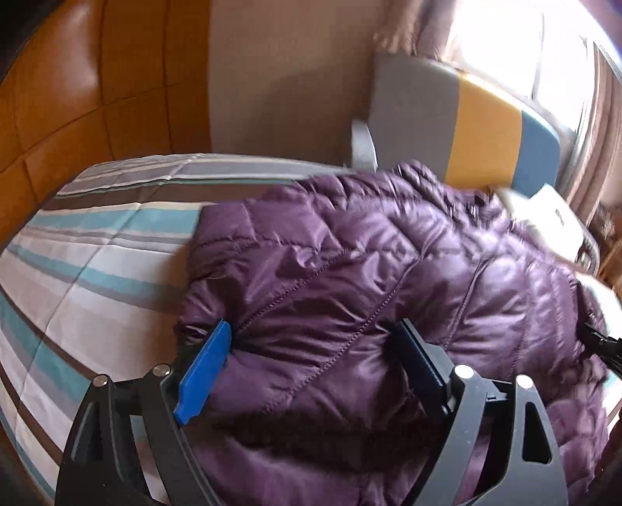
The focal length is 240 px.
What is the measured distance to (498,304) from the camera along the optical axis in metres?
0.11

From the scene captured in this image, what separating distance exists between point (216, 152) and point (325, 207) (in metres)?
1.44

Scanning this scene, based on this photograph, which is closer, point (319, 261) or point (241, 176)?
point (319, 261)

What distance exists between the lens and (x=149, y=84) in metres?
0.62

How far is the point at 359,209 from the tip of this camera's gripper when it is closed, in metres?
0.10

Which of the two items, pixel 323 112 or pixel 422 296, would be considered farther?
pixel 323 112

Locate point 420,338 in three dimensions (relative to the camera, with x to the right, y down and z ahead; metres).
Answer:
(0.049, 0.035, 0.094)

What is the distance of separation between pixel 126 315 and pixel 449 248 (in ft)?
0.84

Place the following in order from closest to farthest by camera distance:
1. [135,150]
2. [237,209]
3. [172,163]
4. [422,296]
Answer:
[422,296] → [237,209] → [172,163] → [135,150]

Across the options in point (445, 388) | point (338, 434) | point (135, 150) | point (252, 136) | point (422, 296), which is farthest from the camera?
point (252, 136)

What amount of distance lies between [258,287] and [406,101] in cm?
95.4

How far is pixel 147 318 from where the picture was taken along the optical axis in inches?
5.82

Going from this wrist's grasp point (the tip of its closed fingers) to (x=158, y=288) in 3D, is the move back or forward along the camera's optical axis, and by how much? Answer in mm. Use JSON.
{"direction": "forward", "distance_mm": 38}

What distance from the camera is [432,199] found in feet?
0.72

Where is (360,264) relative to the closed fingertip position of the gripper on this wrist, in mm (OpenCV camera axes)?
(29, -32, 3)

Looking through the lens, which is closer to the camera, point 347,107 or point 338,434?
point 338,434

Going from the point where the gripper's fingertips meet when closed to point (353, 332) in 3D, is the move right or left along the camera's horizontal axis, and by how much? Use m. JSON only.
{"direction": "right", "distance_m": 0.021}

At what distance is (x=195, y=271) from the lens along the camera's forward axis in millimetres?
135

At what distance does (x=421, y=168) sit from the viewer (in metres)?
0.25

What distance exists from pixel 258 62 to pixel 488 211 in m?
1.28

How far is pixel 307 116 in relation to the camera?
1.10 m

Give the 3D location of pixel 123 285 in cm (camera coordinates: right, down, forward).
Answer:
(-16.8, 2.4, 16.6)

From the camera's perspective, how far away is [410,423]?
8.8cm

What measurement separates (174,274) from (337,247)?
138 mm

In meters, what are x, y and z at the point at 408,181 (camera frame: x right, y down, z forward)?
(0.107, -0.085, 0.234)

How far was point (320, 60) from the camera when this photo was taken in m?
0.88
